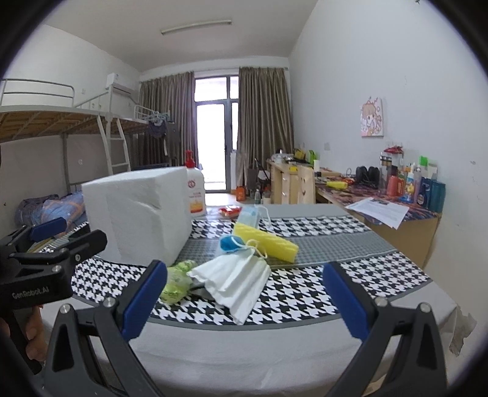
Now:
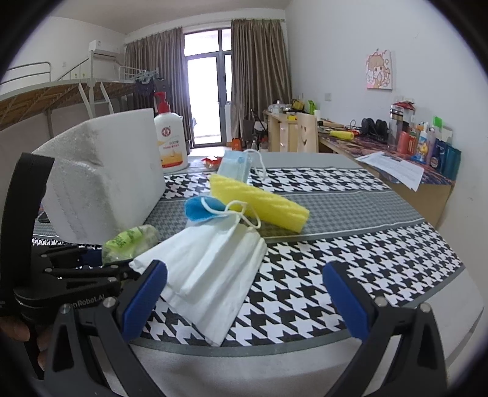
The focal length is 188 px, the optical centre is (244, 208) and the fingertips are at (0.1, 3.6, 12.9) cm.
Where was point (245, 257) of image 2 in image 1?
[257, 274]
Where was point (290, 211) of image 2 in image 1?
[286, 246]
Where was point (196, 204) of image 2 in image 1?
[226, 241]
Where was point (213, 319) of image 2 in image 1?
[239, 308]
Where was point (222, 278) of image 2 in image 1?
[244, 284]
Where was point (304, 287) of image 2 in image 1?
[295, 293]
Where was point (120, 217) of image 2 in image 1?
[168, 247]
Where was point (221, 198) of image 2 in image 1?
[243, 237]
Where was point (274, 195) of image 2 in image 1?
[276, 237]
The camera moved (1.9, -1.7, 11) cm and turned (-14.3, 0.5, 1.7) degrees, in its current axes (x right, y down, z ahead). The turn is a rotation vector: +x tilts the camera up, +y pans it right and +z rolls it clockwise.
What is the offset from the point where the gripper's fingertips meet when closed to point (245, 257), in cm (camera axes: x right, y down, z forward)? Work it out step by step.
Match in image 1: (257, 274)
Lens distortion: too large to triangulate
Depth ≈ 17.2 cm
Right of the camera = (x − centre x) × depth ÷ focal length = (245 − 244) × 17.2 ÷ 188 = 0.1 cm
Down from the camera = (y − centre y) × depth ÷ focal length = (257 − 208) × 17.2 ÷ 188 = 4.5 cm
Offset = (right, down, depth) − fingertips = (0.1, 4.5, 17.2) − (0.1, 3.6, 12.9) = (0.0, 0.9, 4.3) cm
Would the fingertips close on that exact spot? no
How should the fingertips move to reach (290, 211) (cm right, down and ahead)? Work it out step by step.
Match in image 1: (286, 246)
Lens distortion: too large to triangulate
Depth ≈ 17.4 cm
Right of the camera = (x − centre x) × depth ÷ focal length = (290 − 244) × 17.4 ÷ 188 = 4.3 cm
Down from the camera = (y − centre y) × depth ÷ focal length = (211 − 208) × 17.4 ÷ 188 = 0.3 cm
Offset = (right, down, depth) − fingertips = (4.3, 0.3, 17.4) − (0.1, 3.6, 12.9) = (4.2, -3.3, 4.5) cm
Would the fingertips close on that exact spot? no
